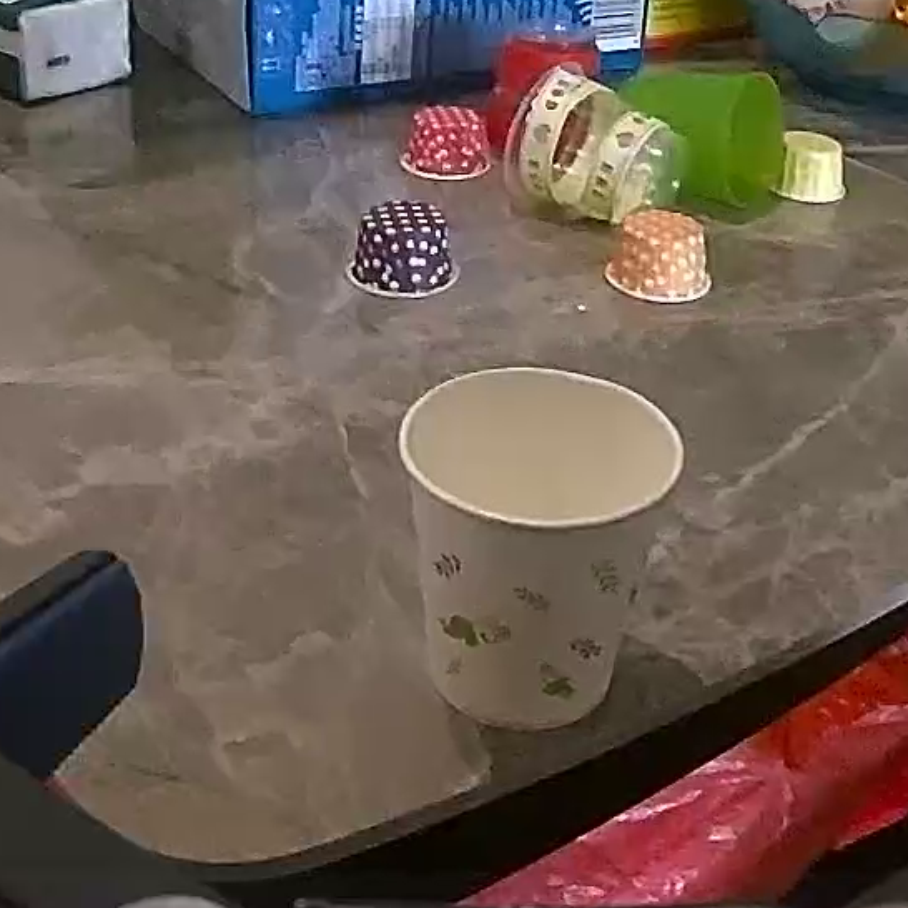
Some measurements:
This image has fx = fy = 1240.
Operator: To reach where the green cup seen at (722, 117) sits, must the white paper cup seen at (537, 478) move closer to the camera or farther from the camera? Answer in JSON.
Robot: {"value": "farther"}
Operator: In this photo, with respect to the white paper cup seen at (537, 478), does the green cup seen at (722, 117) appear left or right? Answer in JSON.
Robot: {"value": "right"}
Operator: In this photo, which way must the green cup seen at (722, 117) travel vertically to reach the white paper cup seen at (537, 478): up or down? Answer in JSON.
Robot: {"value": "down"}
